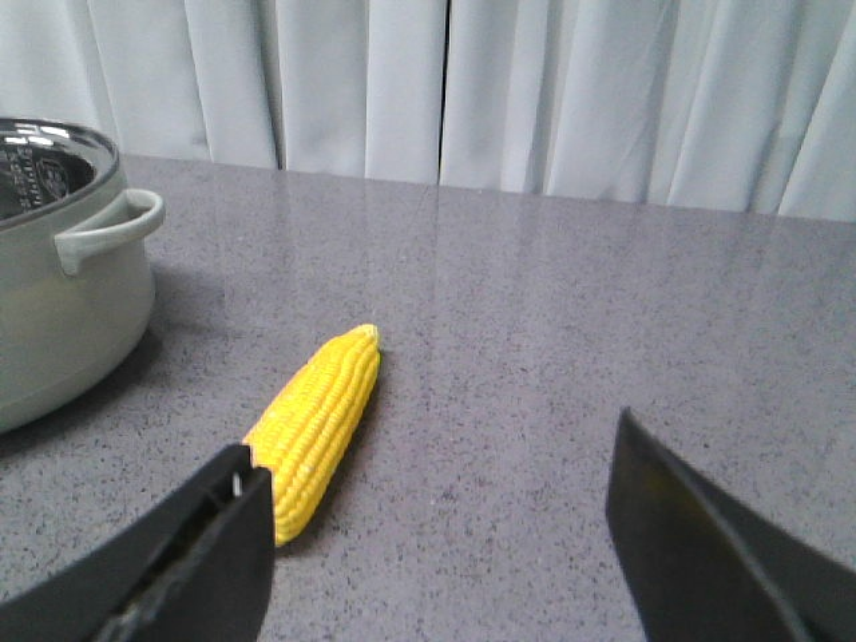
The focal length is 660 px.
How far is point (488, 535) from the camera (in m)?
0.35
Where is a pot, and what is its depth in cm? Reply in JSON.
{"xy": [75, 274], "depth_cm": 36.9}
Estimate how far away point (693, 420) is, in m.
0.43
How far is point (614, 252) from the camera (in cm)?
64.7
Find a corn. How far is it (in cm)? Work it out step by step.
Location: (298, 440)
Endpoints: (269, 407), (346, 445)
Size in the image = √((346 − 269)² + (445 − 407)²) = 86 px
True size ≈ 4.7 cm
Depth = focal length × true size / size in the image = 660 × 4.7 / 86 = 36.1 cm
